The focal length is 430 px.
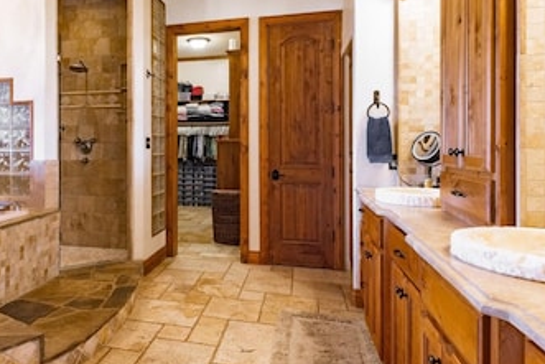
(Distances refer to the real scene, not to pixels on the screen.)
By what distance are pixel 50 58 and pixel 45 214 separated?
4.09 ft

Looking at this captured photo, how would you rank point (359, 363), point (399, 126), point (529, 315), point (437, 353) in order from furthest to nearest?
point (399, 126), point (359, 363), point (437, 353), point (529, 315)

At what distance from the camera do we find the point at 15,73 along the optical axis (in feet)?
9.98

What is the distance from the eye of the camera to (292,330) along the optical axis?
2.89 meters

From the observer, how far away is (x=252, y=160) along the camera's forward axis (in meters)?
4.18

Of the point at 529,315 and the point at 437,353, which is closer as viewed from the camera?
the point at 529,315

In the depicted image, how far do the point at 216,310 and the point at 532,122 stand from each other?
7.41 feet

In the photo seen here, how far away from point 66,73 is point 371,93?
9.66 ft

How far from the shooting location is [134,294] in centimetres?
298

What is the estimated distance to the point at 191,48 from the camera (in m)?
6.53

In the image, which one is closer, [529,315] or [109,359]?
[529,315]

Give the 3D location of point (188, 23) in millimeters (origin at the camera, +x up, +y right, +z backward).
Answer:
(1584, -847, -4081)

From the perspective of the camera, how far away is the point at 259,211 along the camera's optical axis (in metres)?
4.22

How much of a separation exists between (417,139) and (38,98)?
2769 millimetres

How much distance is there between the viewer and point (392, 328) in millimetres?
2218

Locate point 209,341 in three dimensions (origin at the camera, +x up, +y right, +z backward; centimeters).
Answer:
(-94, -40, -265)

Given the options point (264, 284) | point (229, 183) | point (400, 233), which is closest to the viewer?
point (400, 233)

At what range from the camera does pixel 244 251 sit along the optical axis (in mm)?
4259

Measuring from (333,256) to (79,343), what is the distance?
101 inches

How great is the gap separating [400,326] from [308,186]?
88.7 inches

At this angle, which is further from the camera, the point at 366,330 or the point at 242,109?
the point at 242,109

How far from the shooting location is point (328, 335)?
9.39ft

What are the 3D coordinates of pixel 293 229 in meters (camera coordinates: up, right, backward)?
(-0.43, 0.15, -4.26)
